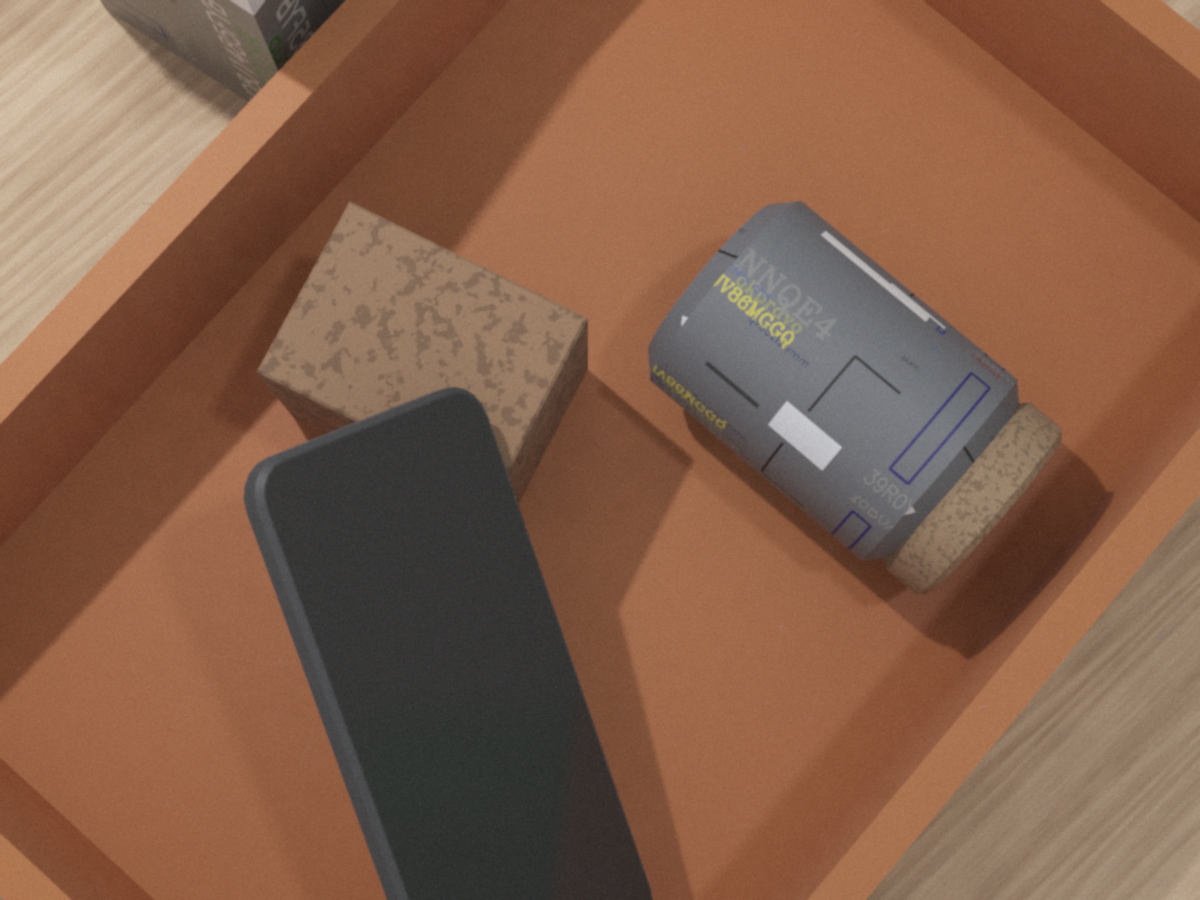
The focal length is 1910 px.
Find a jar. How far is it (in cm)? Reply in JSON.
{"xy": [850, 395], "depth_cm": 50.9}
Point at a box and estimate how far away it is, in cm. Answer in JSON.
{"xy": [425, 339], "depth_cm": 51.1}
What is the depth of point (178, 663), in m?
0.561
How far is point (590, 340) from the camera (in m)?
0.579
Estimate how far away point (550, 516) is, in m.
0.569
